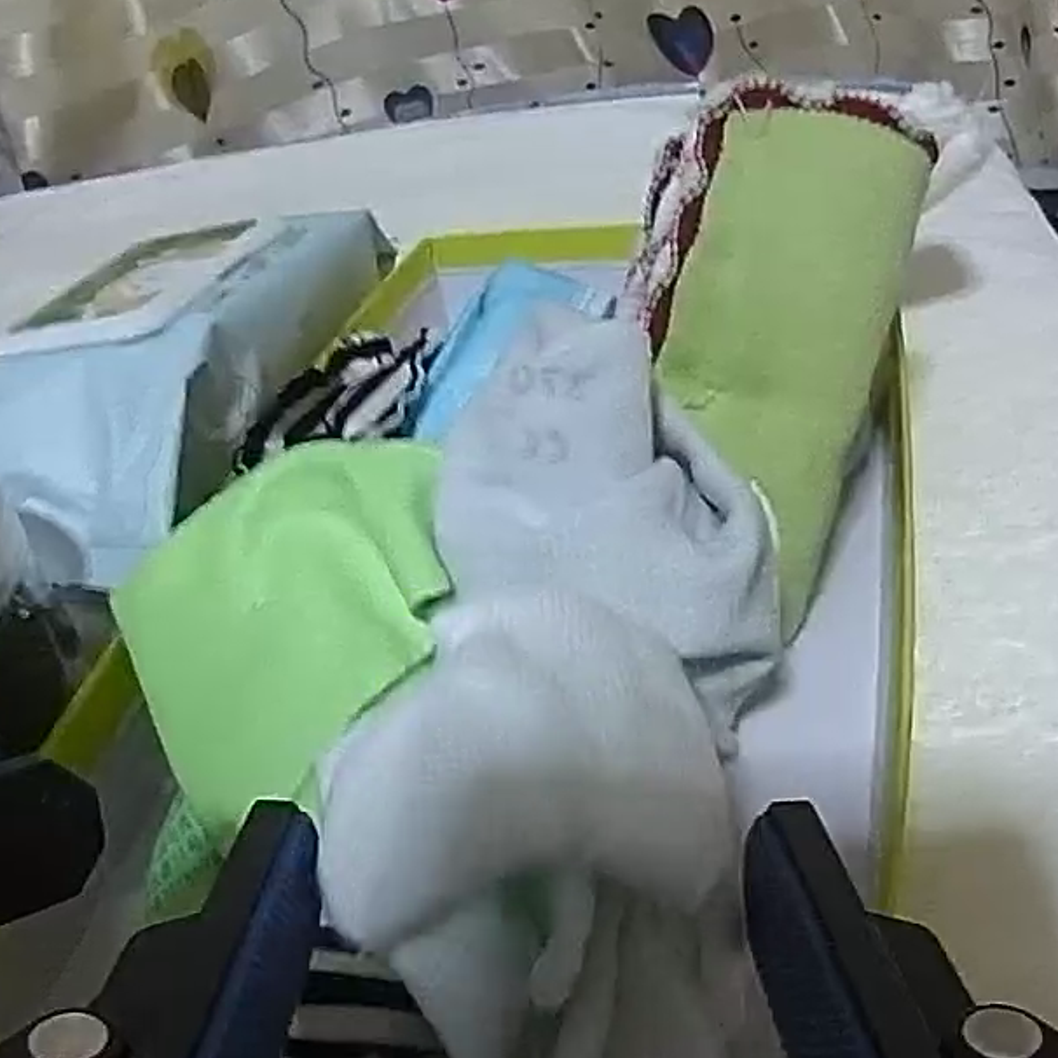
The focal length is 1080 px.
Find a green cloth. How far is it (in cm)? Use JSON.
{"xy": [281, 604], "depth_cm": 19.4}
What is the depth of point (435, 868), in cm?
11.1
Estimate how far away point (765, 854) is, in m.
0.111
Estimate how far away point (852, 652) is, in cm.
21.6
